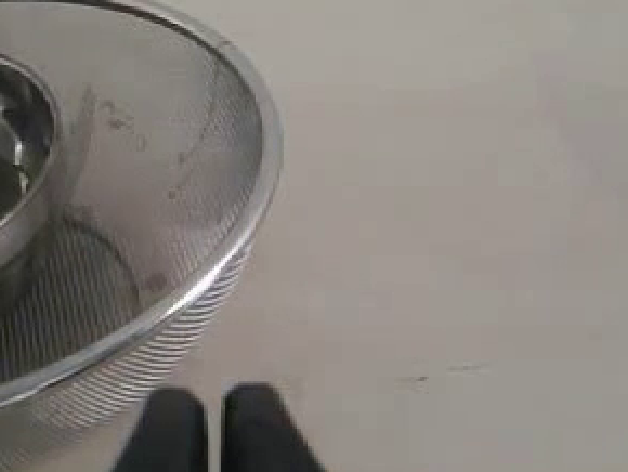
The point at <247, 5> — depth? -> That's 54.9 centimeters.
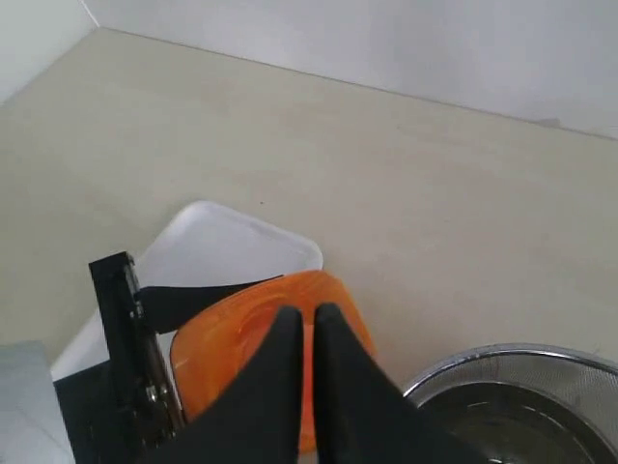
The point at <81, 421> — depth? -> That's 22.3 centimeters.
